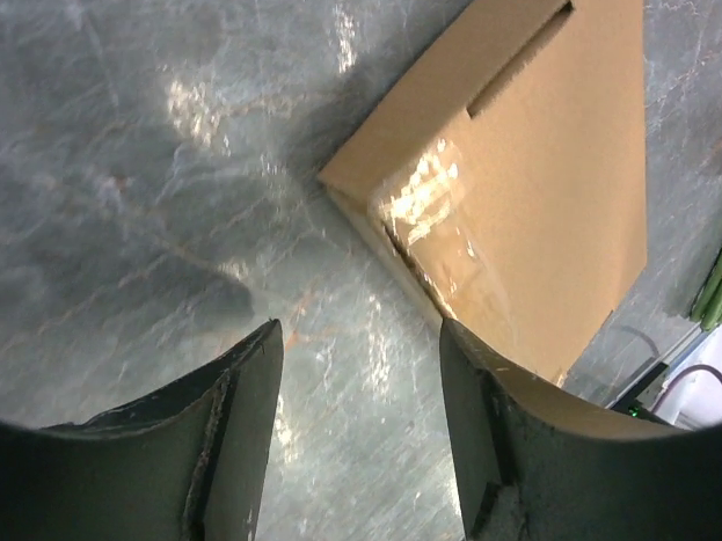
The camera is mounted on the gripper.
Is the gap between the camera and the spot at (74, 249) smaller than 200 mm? Yes.
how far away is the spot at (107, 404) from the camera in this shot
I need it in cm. 13.7 cm.
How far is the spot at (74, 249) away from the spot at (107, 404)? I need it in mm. 51 mm.
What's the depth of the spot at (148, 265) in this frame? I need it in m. 0.127 m.
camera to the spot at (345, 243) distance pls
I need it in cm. 16.6 cm.
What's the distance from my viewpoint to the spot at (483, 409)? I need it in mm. 94 mm.
